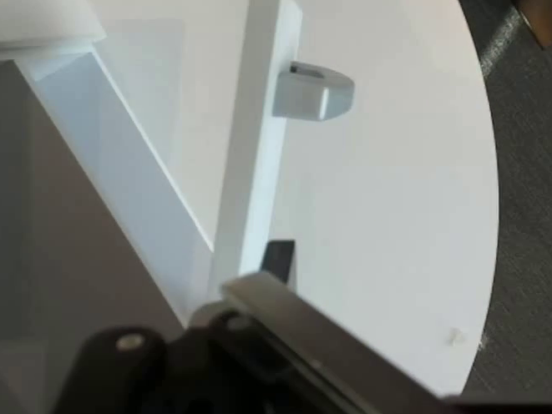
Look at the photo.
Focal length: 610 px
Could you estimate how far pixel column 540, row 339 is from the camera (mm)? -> ~1381 mm.
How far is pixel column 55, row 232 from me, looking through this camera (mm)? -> ~373 mm.
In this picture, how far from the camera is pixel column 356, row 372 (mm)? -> ~90 mm.
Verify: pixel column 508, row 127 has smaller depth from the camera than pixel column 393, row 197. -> No.
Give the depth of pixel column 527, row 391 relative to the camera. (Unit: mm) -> ~1420 mm.
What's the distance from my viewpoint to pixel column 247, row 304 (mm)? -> ~113 mm.
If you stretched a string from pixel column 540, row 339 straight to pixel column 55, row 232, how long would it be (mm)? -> ~1285 mm.
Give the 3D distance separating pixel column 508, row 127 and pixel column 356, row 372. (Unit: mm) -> ~1265 mm.
